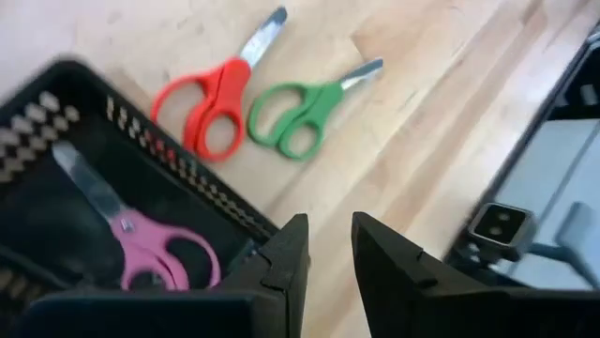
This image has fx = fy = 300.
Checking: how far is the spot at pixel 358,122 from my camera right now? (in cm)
24.7 cm
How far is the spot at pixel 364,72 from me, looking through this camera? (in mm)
244 mm
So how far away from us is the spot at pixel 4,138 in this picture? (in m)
0.123 m
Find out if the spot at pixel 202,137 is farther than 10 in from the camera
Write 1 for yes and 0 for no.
0
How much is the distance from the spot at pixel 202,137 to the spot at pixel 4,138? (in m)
0.088 m
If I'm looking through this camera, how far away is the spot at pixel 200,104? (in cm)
18.7 cm
